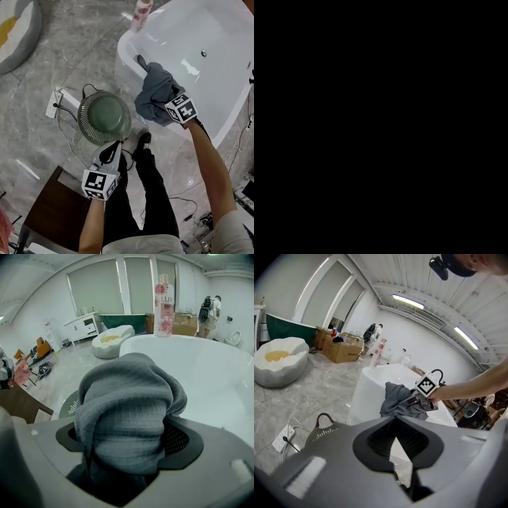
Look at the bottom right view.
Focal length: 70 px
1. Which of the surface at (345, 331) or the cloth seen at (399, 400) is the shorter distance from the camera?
The nearer one is the cloth seen at (399, 400).
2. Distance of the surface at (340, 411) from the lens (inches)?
About 27.9 inches from the camera.
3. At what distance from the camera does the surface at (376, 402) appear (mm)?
The camera is 390 millimetres from the surface at (376, 402).
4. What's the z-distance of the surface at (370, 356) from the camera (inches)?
I'd say 138.7 inches.
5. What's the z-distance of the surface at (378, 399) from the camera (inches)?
Its depth is about 15.0 inches.
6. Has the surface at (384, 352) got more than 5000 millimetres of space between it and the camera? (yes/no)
No.
